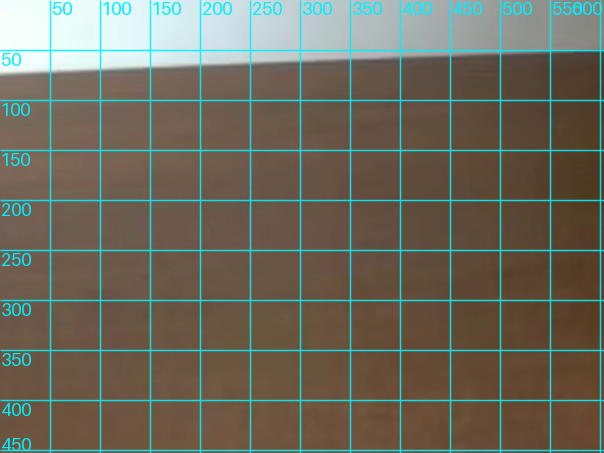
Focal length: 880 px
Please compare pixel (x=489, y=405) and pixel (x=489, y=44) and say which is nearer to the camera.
pixel (x=489, y=405)

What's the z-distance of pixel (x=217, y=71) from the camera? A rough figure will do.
627 mm

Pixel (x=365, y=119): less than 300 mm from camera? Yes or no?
no

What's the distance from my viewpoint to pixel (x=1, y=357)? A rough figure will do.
369 mm

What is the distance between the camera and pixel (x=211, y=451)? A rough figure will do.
330 mm

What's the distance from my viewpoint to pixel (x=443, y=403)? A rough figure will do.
356 mm

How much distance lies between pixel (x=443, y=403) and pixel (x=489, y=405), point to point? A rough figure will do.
18 mm

